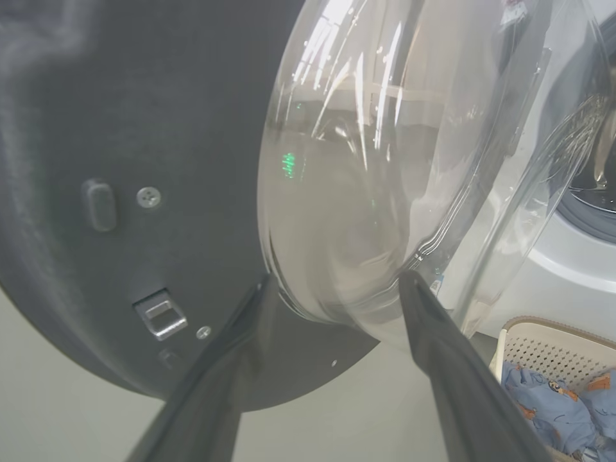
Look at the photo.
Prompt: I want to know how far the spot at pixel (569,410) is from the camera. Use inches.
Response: I'd estimate 16.1 inches.

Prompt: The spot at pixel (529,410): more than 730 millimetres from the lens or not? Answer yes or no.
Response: No.

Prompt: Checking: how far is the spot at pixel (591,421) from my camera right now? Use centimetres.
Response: The camera is 40.4 centimetres from the spot at pixel (591,421).

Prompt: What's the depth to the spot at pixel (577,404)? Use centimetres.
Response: The depth is 41.4 centimetres.

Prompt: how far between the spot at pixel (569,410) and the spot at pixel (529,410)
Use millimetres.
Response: Best guess: 55 millimetres.

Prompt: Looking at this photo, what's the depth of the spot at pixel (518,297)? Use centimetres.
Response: Depth: 51.9 centimetres.

